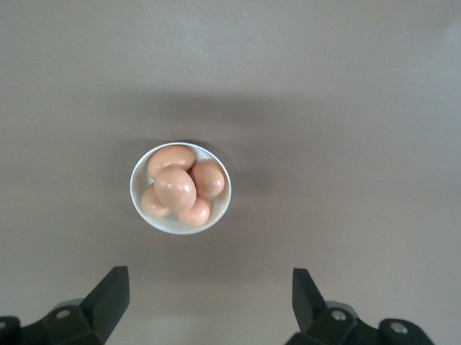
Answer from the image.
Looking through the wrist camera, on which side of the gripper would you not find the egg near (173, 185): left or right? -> Right
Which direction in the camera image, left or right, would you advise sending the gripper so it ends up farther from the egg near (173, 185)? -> Right
